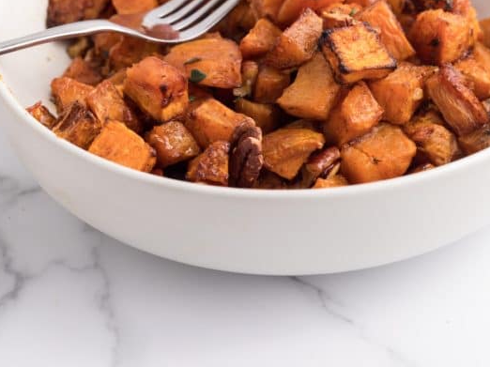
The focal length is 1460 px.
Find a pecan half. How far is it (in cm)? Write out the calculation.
Position in the image: (245, 155)
Opposite edges: (242, 188), (248, 118)
Size in the image = √((248 − 242)² + (188 − 118)²) = 70 px
Real size ≈ 2.1 cm
Depth = focal length × real size / size in the image = 1460 × 2.1 / 70 = 43.8 cm
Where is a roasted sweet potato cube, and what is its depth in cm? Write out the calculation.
Position in the image: (356, 53)
Opposite edges: (322, 38), (393, 68)
Size in the image = √((393 − 322)² + (68 − 38)²) = 77 px
Real size ≈ 2.5 cm
Depth = focal length × real size / size in the image = 1460 × 2.5 / 77 = 47.4 cm
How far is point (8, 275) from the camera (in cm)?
46.3
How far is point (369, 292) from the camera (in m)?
0.454
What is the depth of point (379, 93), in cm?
47.5
